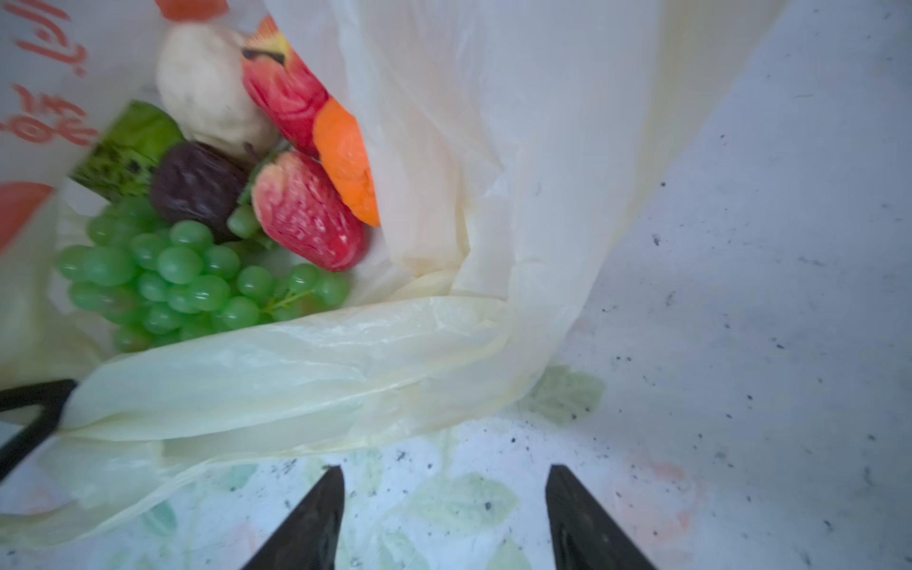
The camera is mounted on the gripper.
How far vertically does the grapes at pixel (188,276) sit from the gripper's forward line, in the gripper's own frame? Use a full sentence.
Answer: Relative to where the jaws point in the wrist view, the grapes at pixel (188,276) are 2.1 centimeters up.
How far do the fingertips need to slide left or right to match up with the grapes at pixel (188,276)? Use a full sentence.
Answer: The sideways correction needed to align the end effector with the grapes at pixel (188,276) is 13.9 centimeters to the left.
Left/right offset of the bumpy green fruit at pixel (128,147) with respect to the end effector? Use a full sentence.
Answer: To line the gripper up with the bumpy green fruit at pixel (128,147), it needs to move 18.8 centimeters to the left.
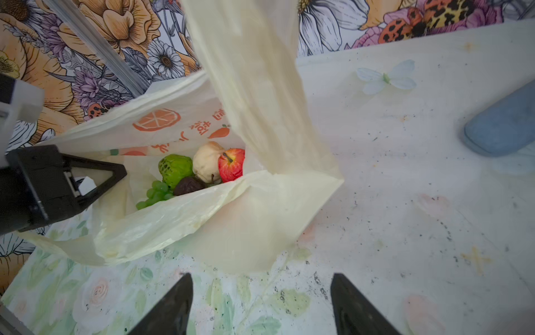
How far do the fingertips need to slide left or right to match up with the red fruit at pixel (231,164)? Use a full sentence.
Answer: The sideways correction needed to align the end effector with the red fruit at pixel (231,164) is 4.2 centimeters to the left.
Left/right offset of the pale pear at pixel (207,160) with respect to the end effector? Use a full sentence.
Answer: To line the gripper up with the pale pear at pixel (207,160), it needs to move 8.8 centimeters to the left.
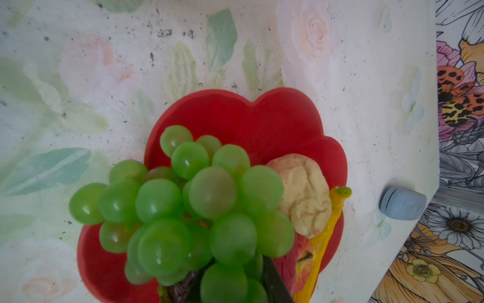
How far do the fingertips need to slide left or right to match up with the pale pear at pixel (304,193)? Use a full sentence.
Answer: The sideways correction needed to align the end effector with the pale pear at pixel (304,193) is 6.0 centimeters to the right.
Left/right offset of the red flower-shaped plate at pixel (261,123) with respect to the end effector? Use a full sentence.
Answer: To line the gripper up with the red flower-shaped plate at pixel (261,123), it needs to move 2.5 centimeters to the right.
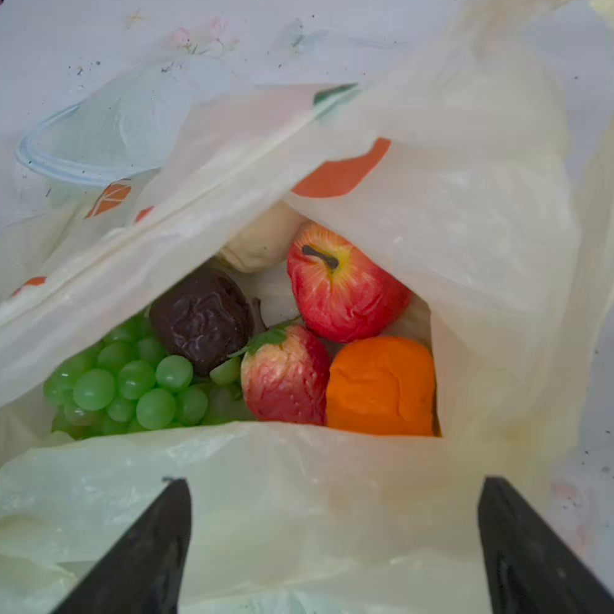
How far do the fingertips need to slide left or right to match up with the fake fruits at pixel (285,374)? Use a full sentence.
Answer: The sideways correction needed to align the end effector with the fake fruits at pixel (285,374) is 2.4 centimeters to the left.
